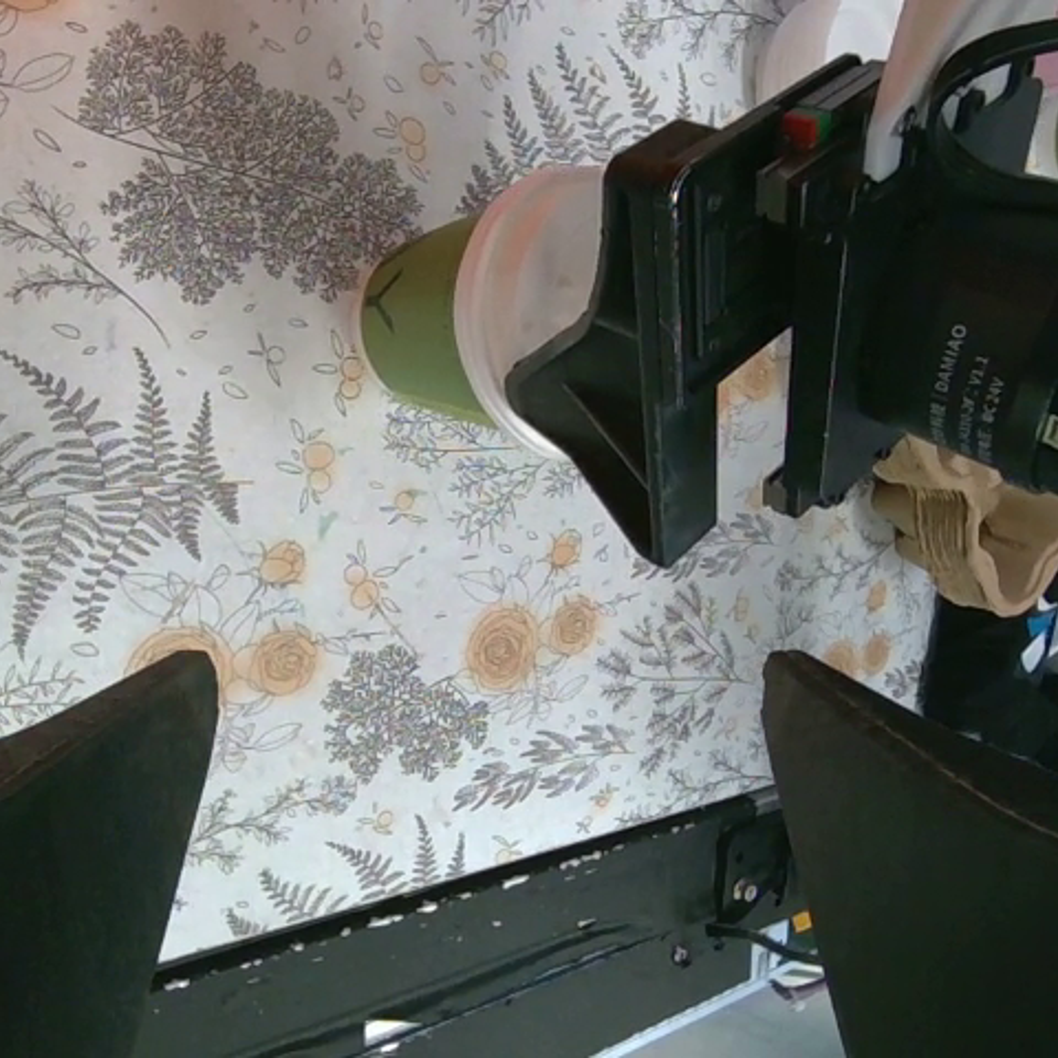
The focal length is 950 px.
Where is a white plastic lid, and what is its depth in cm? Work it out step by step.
Position in the image: (532, 254)
Opposite edges: (500, 429), (545, 168)
Size in pixels = √((545 − 500)² + (429 − 168)²) = 265 px
True size ≈ 7.7 cm
Depth = focal length × true size / size in pixels = 950 × 7.7 / 265 = 27.6 cm
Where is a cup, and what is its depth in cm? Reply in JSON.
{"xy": [479, 287], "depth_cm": 27.0}
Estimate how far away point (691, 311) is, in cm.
17.9
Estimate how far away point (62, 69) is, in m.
0.299
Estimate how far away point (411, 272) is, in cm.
33.3
